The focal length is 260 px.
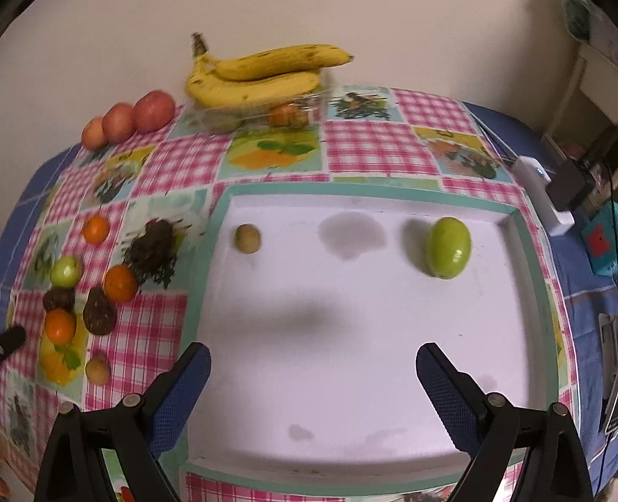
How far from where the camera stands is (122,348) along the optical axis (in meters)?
0.180

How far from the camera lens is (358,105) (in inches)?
13.69

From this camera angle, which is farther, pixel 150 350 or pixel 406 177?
pixel 406 177

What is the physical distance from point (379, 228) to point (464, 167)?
0.150 meters

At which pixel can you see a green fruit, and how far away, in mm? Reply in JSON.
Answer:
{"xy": [448, 247], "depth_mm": 175}

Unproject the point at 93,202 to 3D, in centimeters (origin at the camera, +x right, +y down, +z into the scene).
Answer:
(-30.8, -7.8, 27.8)

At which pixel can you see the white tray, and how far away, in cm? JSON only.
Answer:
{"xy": [356, 363], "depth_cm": 16.9}

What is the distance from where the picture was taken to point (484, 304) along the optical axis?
184 mm

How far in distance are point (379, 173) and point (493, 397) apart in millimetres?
233

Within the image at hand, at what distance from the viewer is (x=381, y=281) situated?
199 mm

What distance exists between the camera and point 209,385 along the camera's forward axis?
165 mm

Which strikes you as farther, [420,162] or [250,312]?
[420,162]

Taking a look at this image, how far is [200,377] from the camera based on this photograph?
90mm

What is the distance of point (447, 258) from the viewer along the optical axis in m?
0.175

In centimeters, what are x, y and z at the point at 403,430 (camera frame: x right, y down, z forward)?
(6.7, 12.4, 14.2)

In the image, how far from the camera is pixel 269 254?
8.52 inches

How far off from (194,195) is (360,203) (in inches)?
6.75

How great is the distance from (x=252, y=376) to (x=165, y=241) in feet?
0.476

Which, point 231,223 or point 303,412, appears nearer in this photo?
point 303,412
